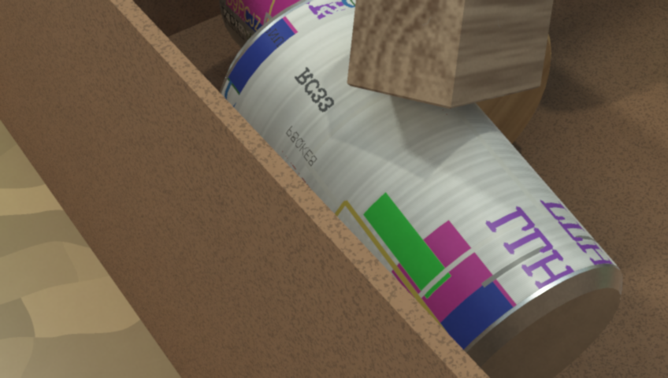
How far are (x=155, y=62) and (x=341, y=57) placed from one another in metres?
0.090

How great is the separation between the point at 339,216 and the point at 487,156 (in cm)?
4.4

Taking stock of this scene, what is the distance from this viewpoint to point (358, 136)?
0.333 metres

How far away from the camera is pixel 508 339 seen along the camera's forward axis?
1.000ft

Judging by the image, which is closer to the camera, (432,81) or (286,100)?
(432,81)

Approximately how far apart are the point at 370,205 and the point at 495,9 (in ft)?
0.202

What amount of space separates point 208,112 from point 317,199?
0.037m

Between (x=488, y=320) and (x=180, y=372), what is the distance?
0.457 feet

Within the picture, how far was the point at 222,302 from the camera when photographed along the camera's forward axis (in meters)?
0.310

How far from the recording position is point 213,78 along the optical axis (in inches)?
20.48

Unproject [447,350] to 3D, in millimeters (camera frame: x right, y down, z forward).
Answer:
(18, 26, 197)

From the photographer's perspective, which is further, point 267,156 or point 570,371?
point 570,371

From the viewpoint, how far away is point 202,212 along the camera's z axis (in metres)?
0.288

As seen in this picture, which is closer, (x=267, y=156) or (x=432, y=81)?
(x=267, y=156)

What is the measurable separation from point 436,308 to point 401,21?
75mm

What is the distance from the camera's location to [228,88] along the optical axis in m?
0.362

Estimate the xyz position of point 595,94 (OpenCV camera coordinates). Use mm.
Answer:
(107, -39, 494)

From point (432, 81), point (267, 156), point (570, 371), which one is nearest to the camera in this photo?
point (267, 156)

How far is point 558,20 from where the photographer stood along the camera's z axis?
0.531 metres

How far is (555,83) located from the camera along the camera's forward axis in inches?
19.69

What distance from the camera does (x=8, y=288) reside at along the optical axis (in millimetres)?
446

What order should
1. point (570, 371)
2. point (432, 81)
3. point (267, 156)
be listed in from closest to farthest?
point (267, 156), point (432, 81), point (570, 371)

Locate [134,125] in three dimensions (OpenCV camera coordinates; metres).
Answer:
(-0.051, -0.016, 0.309)
